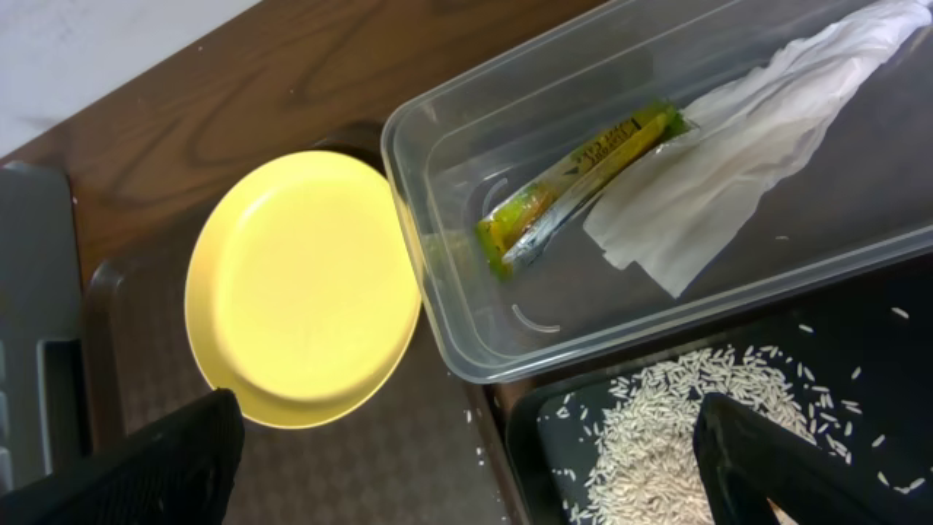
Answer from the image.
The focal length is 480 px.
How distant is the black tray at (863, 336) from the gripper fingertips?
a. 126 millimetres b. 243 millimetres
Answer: b. 243 millimetres
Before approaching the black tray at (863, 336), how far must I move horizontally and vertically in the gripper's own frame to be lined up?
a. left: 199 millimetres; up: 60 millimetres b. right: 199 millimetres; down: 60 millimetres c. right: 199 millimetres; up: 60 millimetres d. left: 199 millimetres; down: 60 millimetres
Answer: b. right: 199 millimetres; down: 60 millimetres
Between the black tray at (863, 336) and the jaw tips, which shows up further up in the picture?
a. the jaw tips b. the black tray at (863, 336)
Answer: b. the black tray at (863, 336)
